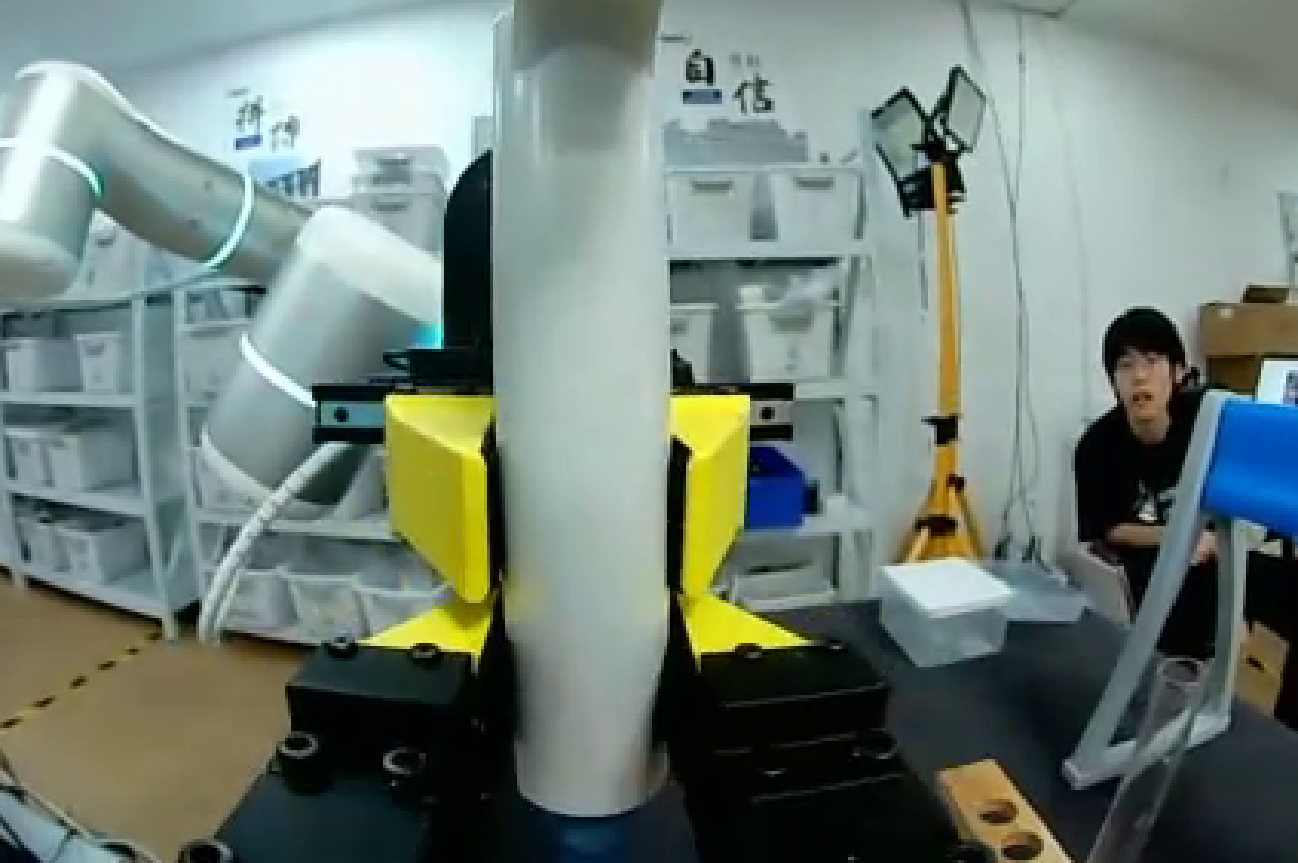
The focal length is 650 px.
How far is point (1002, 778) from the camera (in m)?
0.224
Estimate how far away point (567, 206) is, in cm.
7.5
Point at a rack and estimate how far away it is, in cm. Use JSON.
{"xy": [160, 589], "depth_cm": 198.6}
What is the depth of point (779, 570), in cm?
205.5
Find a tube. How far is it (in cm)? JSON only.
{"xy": [583, 365], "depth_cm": 7.7}
